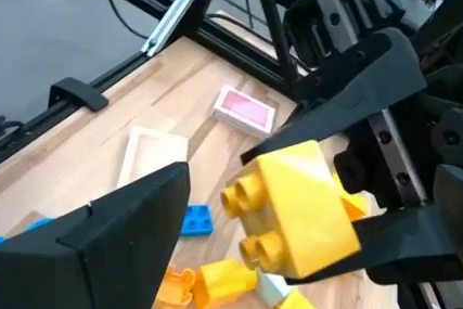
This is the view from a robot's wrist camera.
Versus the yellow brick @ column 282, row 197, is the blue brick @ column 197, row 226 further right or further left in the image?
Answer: Left
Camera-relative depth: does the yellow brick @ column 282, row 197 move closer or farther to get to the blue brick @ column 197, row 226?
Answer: Farther
